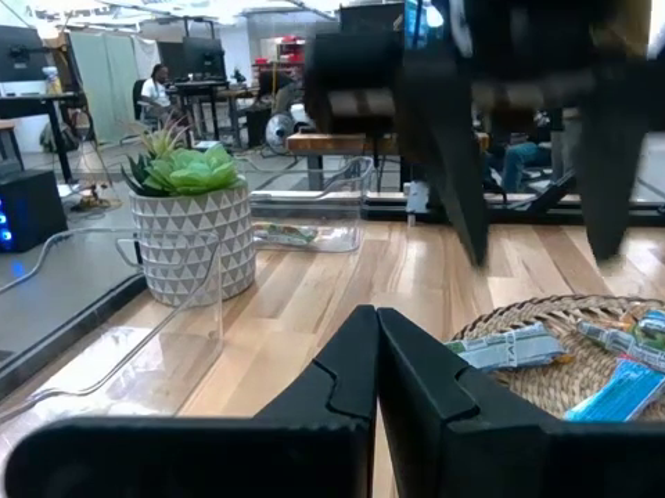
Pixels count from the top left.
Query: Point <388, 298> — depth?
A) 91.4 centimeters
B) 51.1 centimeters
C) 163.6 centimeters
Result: B
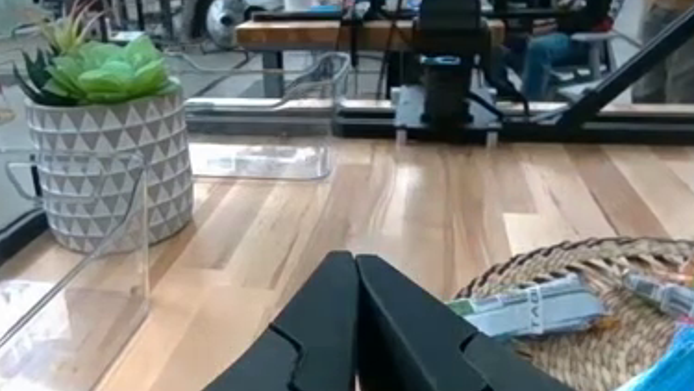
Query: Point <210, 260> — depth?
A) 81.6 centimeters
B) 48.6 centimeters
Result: B
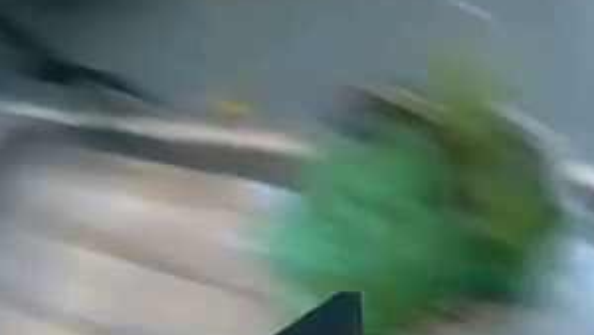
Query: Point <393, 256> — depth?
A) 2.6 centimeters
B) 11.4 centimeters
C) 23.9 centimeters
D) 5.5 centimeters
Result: C
